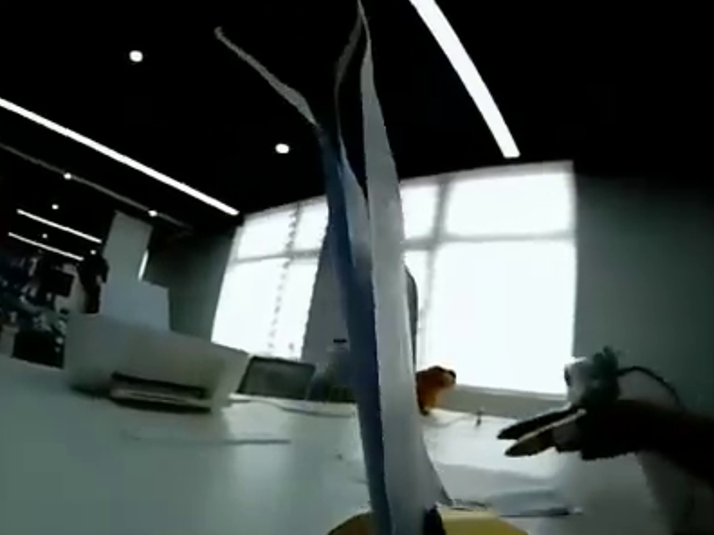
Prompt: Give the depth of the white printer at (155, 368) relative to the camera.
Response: 0.7 m

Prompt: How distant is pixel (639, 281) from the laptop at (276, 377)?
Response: 2.3 m

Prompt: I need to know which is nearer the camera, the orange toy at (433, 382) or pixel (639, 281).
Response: The orange toy at (433, 382)

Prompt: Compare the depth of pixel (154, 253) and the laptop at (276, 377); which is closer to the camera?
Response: The laptop at (276, 377)

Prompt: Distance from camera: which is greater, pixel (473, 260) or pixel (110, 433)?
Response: Pixel (473, 260)

